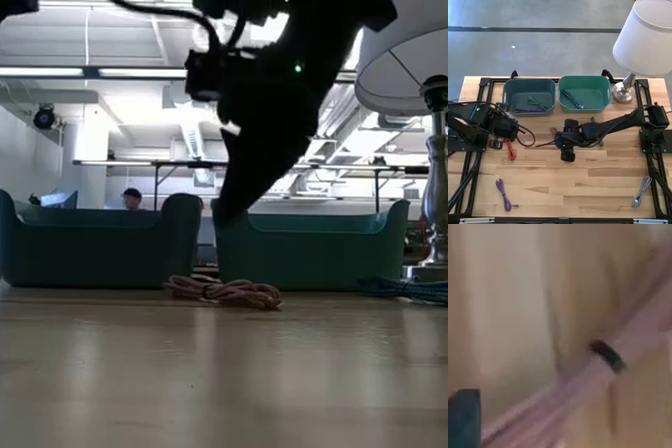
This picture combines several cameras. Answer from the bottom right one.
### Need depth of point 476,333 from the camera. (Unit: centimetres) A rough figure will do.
17 cm

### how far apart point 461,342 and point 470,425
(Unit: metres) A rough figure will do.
0.08 m

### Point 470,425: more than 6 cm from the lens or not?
yes

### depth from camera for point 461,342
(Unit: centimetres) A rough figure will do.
17 cm

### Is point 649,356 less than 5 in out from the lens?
no

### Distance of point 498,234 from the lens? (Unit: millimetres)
176 mm

